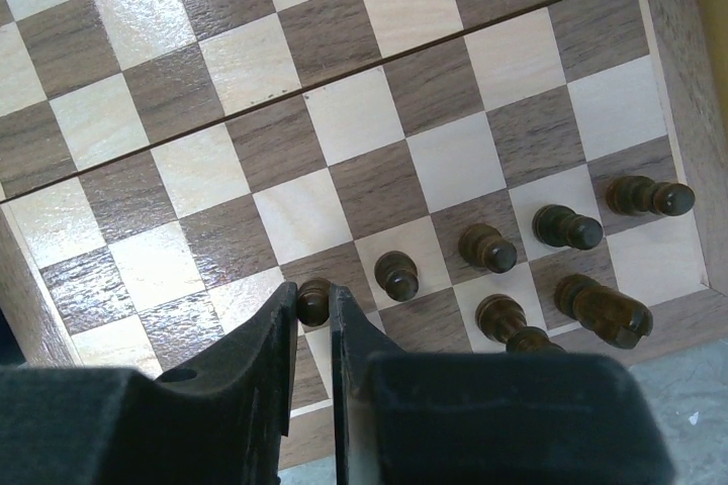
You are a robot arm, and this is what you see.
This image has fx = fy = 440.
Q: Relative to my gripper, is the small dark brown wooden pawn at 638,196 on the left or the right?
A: The small dark brown wooden pawn at 638,196? right.
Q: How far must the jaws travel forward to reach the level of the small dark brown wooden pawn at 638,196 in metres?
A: I'd say 0.027 m.
